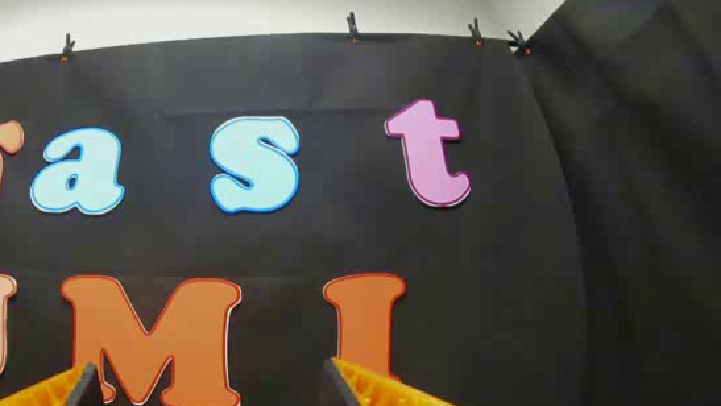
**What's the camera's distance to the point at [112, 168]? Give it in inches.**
32.8

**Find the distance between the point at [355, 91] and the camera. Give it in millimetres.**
1031

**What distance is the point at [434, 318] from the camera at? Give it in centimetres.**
86.4

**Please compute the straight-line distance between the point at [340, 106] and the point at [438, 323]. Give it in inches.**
23.5

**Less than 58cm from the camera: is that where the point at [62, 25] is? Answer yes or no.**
No

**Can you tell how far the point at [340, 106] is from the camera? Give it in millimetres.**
1005

